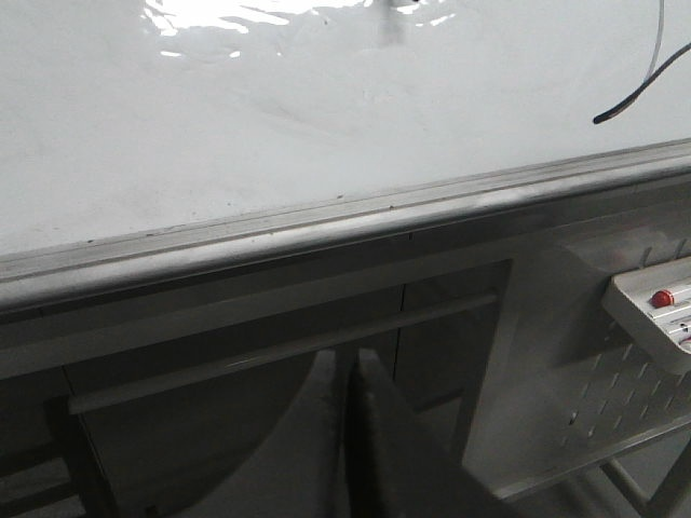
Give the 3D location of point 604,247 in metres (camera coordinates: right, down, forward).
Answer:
(0.198, 0.008, 0.411)

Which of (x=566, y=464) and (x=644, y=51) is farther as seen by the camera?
(x=566, y=464)

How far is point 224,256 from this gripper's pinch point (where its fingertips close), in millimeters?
122

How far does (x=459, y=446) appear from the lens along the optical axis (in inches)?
19.54

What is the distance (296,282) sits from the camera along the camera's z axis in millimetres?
252

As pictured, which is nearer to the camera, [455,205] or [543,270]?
[455,205]

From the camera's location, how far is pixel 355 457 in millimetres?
94

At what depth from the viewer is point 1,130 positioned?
20.8 cm

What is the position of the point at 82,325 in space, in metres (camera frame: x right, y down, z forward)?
(-0.106, 0.035, 0.216)

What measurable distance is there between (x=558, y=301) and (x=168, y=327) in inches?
12.36

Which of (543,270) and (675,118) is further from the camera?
(543,270)

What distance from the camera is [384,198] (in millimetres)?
255

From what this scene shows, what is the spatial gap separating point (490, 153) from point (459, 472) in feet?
0.74

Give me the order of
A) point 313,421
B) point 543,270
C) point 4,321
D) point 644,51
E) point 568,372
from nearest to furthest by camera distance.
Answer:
point 313,421 → point 4,321 → point 644,51 → point 543,270 → point 568,372

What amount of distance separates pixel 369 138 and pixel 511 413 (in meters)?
0.36

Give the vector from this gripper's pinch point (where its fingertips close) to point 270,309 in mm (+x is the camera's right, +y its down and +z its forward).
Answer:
(-36, 1, 138)

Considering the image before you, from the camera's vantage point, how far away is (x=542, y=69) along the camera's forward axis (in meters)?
0.29

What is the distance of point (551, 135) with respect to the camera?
29.3 centimetres

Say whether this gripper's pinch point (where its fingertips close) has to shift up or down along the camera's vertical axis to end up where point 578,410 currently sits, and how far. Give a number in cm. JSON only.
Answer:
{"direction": "down", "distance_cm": 14.9}

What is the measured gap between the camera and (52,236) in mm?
210

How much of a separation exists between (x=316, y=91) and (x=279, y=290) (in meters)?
0.10

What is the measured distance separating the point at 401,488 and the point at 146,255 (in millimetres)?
176

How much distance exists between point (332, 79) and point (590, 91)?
0.503 feet

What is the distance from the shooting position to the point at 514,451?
556 mm

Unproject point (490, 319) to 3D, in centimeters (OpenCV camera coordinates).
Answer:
(10.9, 6.2, 40.2)

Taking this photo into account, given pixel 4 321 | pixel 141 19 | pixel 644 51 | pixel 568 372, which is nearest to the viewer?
pixel 4 321

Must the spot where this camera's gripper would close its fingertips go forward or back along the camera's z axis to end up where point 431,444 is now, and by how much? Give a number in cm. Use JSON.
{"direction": "back", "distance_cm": 3.8}
